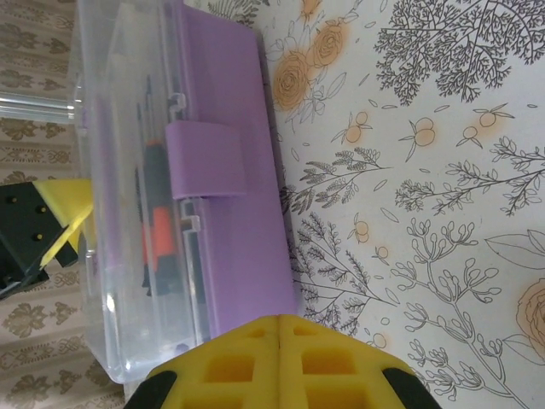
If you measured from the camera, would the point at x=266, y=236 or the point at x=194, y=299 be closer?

point at x=194, y=299

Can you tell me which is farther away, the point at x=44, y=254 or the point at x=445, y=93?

point at x=44, y=254

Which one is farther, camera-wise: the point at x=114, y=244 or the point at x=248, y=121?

point at x=248, y=121

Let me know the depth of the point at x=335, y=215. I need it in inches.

8.9

